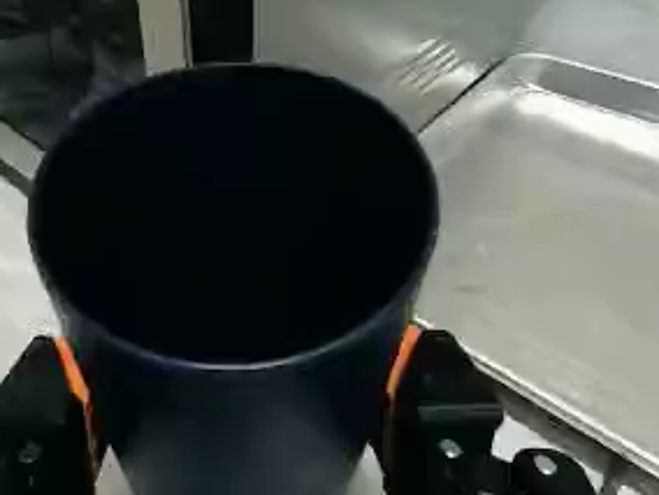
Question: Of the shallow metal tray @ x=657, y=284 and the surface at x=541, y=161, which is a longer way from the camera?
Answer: surface at x=541, y=161

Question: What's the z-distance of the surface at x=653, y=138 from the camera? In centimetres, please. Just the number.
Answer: 42.6

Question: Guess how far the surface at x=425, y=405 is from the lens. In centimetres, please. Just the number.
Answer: 12.1

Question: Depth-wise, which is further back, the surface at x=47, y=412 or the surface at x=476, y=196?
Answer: surface at x=476, y=196

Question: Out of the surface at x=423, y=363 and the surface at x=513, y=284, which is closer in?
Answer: surface at x=423, y=363

